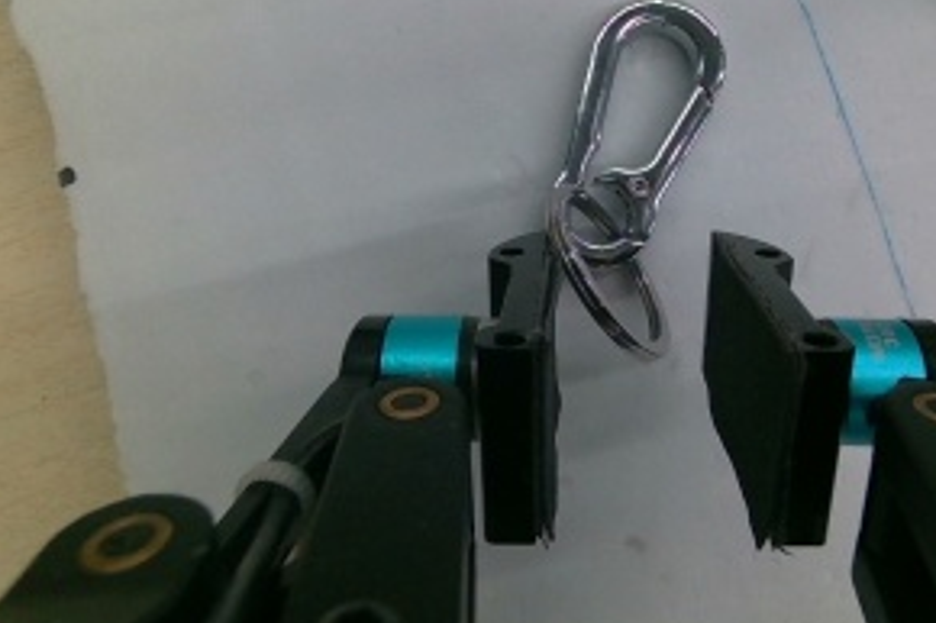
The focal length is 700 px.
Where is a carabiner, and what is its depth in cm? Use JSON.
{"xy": [663, 17], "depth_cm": 12.2}
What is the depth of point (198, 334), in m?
0.113
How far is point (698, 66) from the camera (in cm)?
12.3
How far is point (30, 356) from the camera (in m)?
0.119
